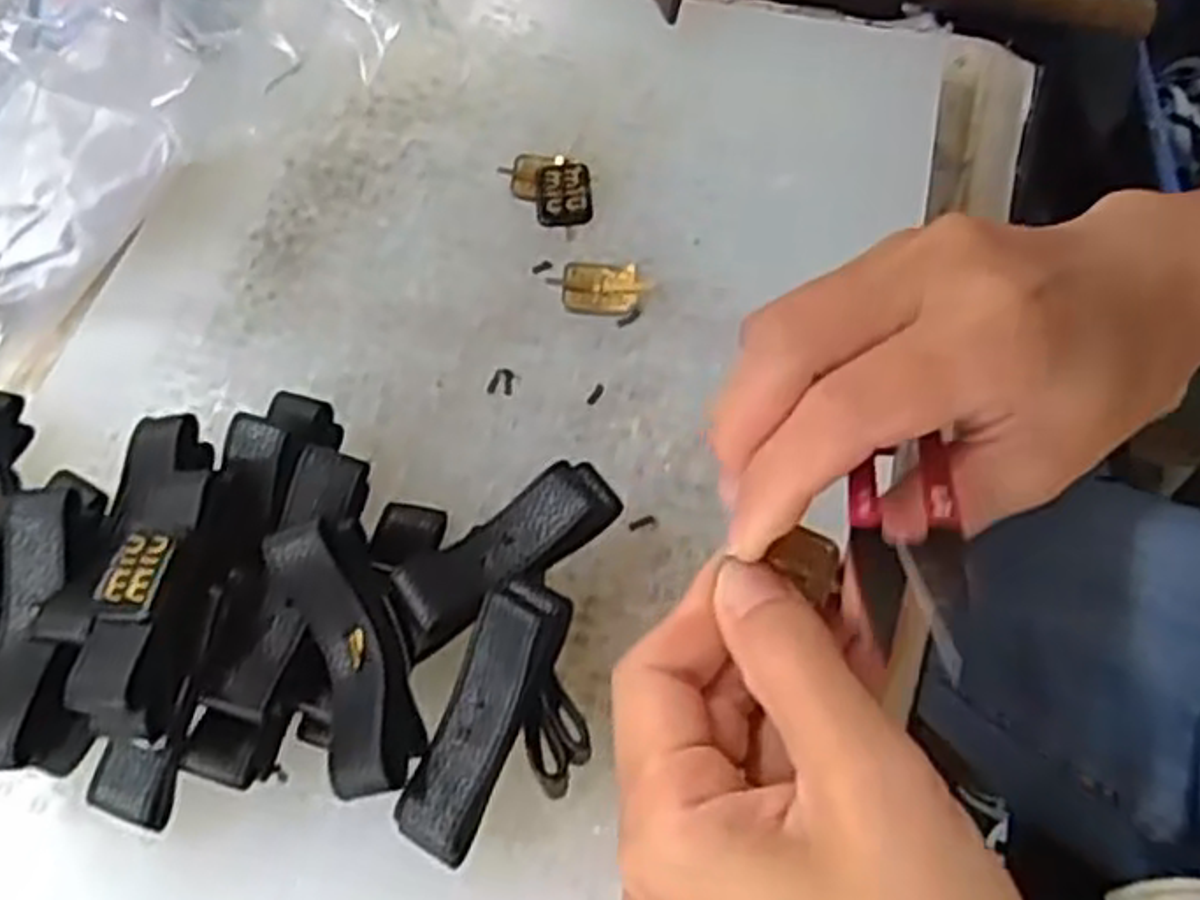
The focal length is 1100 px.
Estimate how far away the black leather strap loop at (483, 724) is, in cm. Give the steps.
Edges: (554, 592), (437, 861)
True size ≈ 7.0 cm
Size in pixels = √((554 - 437)² + (861 - 592)²) = 293 px
Distance from the camera = focal length · true size / size in pixels = 1100 · 7.0 / 293 = 26.3 cm
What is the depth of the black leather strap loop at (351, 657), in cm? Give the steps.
Edges: (310, 521), (391, 792)
True size ≈ 6.7 cm
Size in pixels = √((391 - 310)² + (792 - 521)²) = 283 px
Distance from the camera = focal length · true size / size in pixels = 1100 · 6.7 / 283 = 26.0 cm
